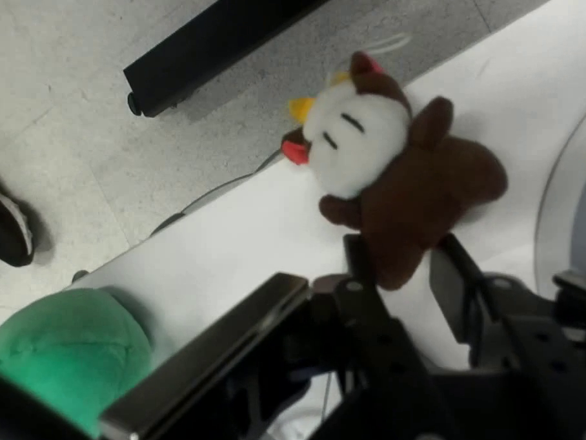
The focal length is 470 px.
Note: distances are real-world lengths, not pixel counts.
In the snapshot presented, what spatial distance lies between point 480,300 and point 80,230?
2.677 feet

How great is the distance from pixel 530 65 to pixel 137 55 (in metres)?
0.681

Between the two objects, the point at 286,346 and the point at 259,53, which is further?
the point at 259,53

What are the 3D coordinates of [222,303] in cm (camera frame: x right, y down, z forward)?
(-3.2, 3.8, 21.8)

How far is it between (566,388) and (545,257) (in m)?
0.106

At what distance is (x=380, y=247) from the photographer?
0.481 feet

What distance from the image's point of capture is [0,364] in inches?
7.30

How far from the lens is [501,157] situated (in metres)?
0.179

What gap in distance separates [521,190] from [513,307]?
7.9 centimetres

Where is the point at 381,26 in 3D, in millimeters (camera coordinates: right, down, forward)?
(114, -250, 607)

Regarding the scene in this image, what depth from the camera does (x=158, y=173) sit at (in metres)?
0.756

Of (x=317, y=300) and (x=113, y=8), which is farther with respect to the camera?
(x=113, y=8)

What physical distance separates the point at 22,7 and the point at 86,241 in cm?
39.8

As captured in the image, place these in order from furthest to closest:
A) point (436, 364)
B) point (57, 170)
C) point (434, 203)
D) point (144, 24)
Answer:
point (57, 170) > point (144, 24) > point (434, 203) > point (436, 364)

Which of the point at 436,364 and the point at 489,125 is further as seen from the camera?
the point at 489,125

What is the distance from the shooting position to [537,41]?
170mm

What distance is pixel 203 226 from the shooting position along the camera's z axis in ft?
0.707

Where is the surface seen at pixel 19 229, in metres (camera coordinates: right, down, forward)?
(-0.443, 0.015, 0.797)

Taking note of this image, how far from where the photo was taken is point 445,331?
12.7cm

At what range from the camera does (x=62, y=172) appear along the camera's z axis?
0.817 metres

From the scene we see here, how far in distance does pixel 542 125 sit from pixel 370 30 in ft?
1.602

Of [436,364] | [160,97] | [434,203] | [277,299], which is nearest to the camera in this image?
[436,364]

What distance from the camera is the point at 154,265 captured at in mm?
226
